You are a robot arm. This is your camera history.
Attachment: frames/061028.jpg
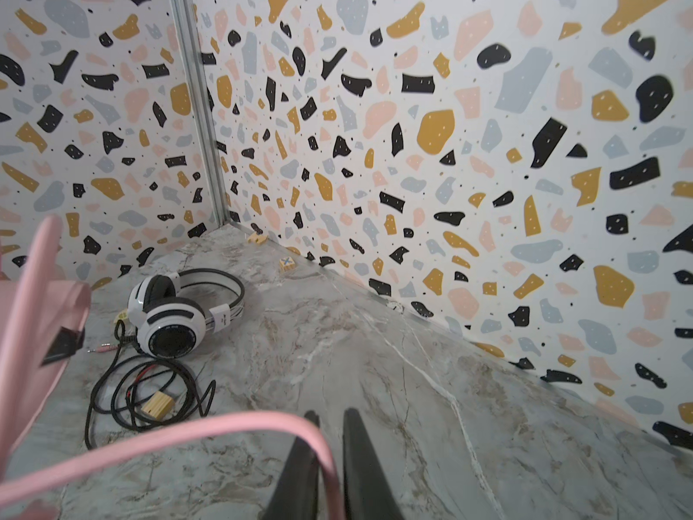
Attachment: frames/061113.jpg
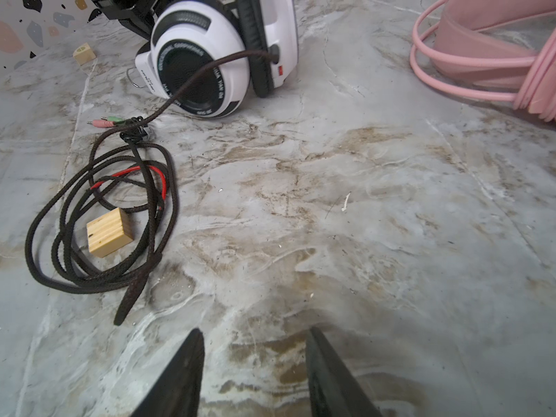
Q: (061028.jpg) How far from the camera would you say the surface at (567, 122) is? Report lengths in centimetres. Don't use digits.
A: thirty-eight centimetres
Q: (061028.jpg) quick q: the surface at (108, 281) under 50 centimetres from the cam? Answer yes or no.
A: no
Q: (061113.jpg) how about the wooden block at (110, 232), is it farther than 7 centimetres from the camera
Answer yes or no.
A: yes
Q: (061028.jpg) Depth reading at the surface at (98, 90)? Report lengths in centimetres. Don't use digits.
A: fifty-five centimetres
